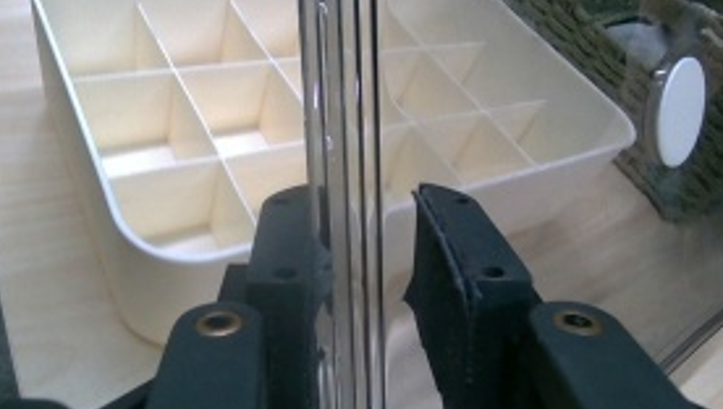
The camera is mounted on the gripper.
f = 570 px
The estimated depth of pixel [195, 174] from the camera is 250 millimetres.
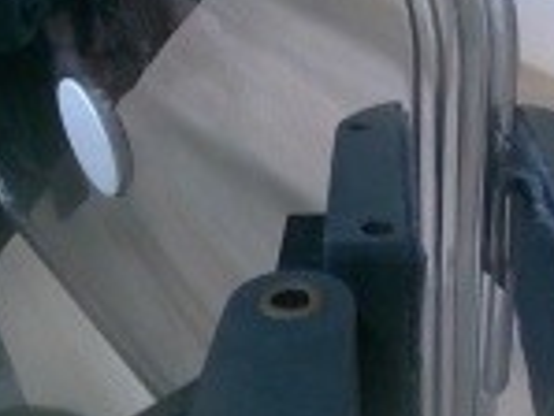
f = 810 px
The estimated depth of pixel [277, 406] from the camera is 60 millimetres.
